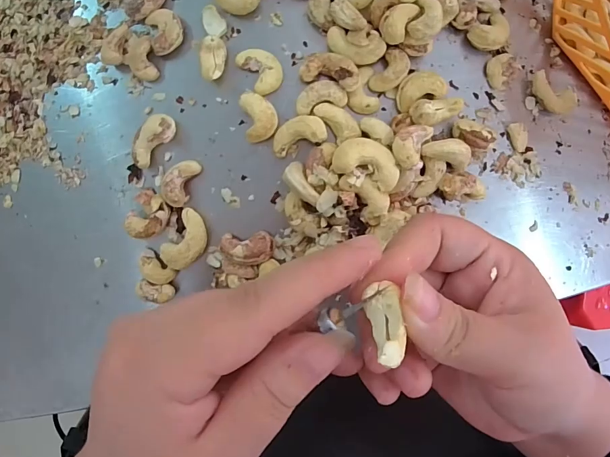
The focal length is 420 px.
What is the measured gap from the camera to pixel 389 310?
4.66 inches

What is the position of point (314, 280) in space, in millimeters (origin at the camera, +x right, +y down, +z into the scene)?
(3, 14, 114)

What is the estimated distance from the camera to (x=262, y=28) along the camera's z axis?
0.636 feet

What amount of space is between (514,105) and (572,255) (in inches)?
3.58

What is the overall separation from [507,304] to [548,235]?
9.3 cm

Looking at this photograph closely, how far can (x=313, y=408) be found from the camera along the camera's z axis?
0.25 m

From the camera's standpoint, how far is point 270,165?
20.2 cm

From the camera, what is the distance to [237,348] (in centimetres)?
10.7

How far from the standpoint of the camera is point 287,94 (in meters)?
0.20

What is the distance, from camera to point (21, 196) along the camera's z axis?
0.682 ft

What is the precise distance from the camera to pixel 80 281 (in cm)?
21.2

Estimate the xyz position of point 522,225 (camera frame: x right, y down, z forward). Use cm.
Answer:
(11.5, -0.5, 20.0)

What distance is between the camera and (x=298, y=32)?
0.635ft

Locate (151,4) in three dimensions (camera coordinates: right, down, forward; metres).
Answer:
(-0.081, -0.119, 0.185)
